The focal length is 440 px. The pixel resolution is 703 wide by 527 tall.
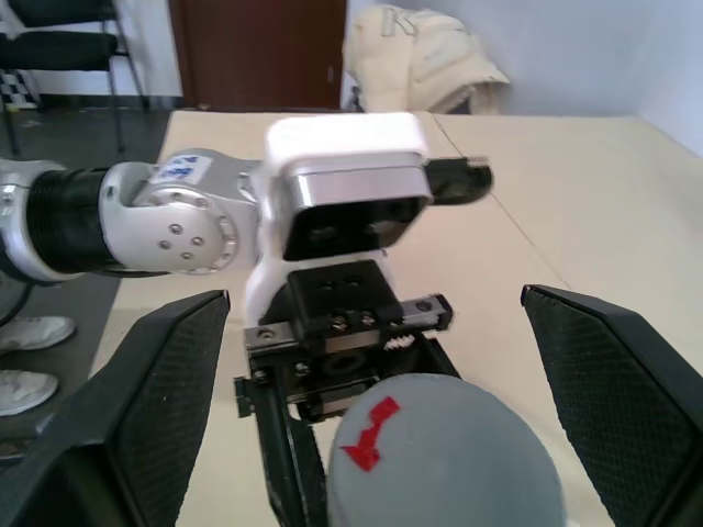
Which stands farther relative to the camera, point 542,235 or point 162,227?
point 542,235

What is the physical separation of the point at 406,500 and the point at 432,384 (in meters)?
0.024

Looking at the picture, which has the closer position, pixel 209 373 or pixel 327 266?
pixel 209 373

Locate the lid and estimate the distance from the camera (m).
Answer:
(441, 449), 0.078 m

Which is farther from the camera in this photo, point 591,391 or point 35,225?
point 35,225

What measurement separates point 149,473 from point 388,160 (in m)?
0.090

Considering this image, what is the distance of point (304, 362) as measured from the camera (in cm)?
14.3

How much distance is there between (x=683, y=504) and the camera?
0.197 ft

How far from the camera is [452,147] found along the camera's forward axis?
1.914ft

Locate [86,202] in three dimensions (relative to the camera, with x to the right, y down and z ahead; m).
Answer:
(-0.123, -0.028, 0.202)

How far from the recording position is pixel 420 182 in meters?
0.119

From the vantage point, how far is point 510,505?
0.076 m

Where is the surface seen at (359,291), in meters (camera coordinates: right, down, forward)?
(0.004, 0.010, 0.146)

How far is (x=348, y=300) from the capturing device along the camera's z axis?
5.62 inches

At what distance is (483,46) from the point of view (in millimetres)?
1098

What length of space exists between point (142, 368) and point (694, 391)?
0.080 metres

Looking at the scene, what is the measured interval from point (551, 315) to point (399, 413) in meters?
0.038

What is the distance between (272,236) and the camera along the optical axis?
15.0cm
